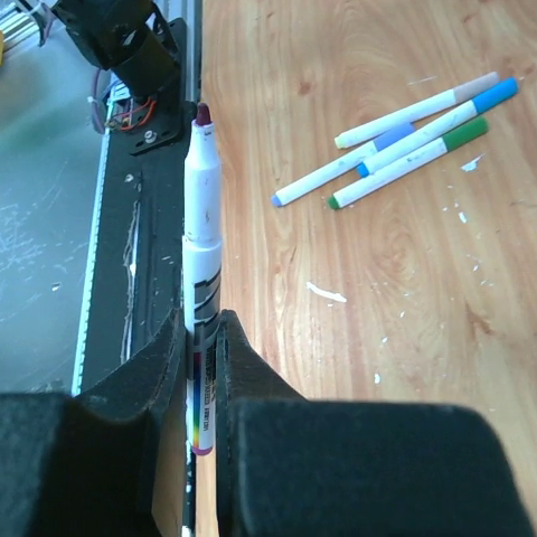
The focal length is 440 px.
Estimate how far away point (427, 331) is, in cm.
28.1
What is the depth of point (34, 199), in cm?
55.6
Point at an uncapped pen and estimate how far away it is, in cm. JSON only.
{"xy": [201, 201], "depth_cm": 10.2}
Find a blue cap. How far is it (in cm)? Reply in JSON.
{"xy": [503, 91], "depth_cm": 31.0}
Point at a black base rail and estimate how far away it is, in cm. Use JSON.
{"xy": [150, 224], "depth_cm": 43.8}
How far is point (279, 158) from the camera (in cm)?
39.5
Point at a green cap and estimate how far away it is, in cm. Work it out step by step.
Pixel: (470, 133)
Opposite edges: (446, 143), (487, 122)
Size in pixels = √((487 − 446)² + (143 − 122)²) = 46 px
True size ≈ 3.1 cm
Distance = focal length × true size / size in pixels = 440 × 3.1 / 46 = 29.7 cm
